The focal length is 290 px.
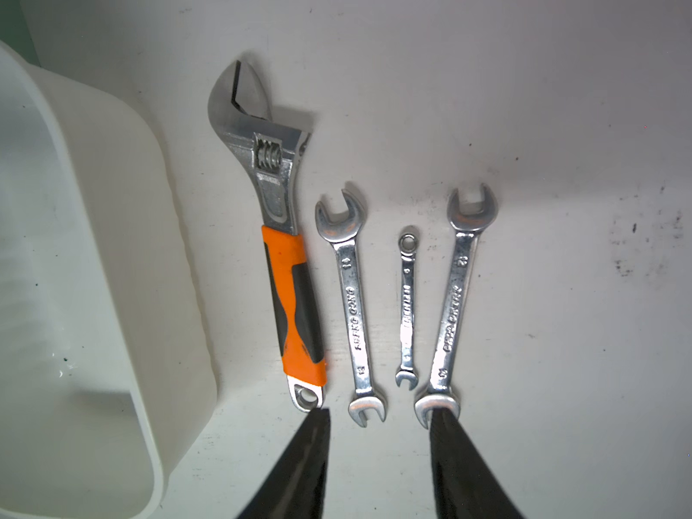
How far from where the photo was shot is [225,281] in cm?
20.5

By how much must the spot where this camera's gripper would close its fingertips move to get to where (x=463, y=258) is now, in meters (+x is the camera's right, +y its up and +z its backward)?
(0.059, 0.051, -0.069)

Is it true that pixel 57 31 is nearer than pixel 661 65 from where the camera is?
No

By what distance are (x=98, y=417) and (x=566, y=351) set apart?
35.5 centimetres

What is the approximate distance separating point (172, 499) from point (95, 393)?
10.7 centimetres

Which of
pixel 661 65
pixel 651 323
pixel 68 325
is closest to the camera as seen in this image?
pixel 661 65

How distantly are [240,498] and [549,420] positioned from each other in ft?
0.807

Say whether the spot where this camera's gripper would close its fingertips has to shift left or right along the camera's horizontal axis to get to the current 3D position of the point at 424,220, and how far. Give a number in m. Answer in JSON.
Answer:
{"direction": "right", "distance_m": 0.037}

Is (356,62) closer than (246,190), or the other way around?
(356,62)

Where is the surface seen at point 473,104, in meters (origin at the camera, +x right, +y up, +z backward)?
(0.068, 0.076, -0.147)

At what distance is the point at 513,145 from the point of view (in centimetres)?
14.7

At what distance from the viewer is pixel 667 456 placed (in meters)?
0.165

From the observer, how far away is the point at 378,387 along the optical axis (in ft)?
0.649

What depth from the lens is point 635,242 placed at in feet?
0.469

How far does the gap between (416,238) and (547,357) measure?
0.106m

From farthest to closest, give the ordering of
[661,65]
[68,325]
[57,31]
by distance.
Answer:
1. [68,325]
2. [57,31]
3. [661,65]

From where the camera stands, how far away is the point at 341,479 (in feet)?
0.733

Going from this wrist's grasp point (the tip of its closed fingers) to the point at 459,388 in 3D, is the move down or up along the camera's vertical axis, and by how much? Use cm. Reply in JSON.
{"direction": "down", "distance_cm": 2.9}

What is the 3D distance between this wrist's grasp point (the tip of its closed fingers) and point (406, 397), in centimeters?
11.2

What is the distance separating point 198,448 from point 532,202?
0.295m

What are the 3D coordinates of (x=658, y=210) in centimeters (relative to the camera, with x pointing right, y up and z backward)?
(16.4, 2.4, -13.7)

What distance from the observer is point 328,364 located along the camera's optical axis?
20.2 cm

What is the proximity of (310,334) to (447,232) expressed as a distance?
0.337 ft

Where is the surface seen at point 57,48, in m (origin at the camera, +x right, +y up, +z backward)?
(-0.173, 0.119, -0.192)

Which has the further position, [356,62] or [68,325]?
[68,325]

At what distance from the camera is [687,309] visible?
0.472ft

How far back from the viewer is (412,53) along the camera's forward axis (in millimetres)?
148
